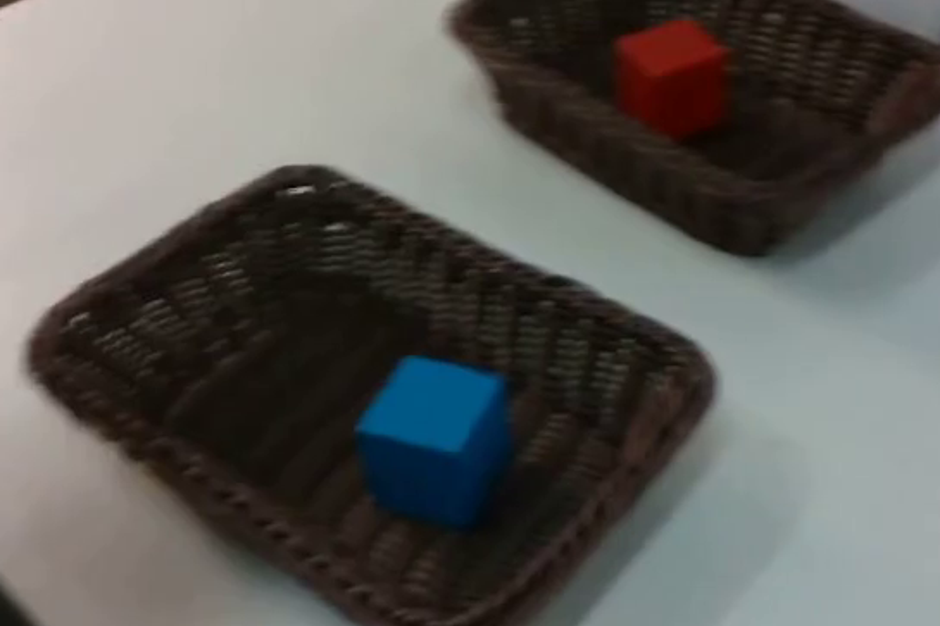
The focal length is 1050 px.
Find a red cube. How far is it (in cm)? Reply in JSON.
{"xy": [673, 66], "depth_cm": 62.0}
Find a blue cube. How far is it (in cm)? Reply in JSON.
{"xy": [435, 449], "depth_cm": 43.5}
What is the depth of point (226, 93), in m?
0.75
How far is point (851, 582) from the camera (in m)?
0.46
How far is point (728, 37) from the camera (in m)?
0.71
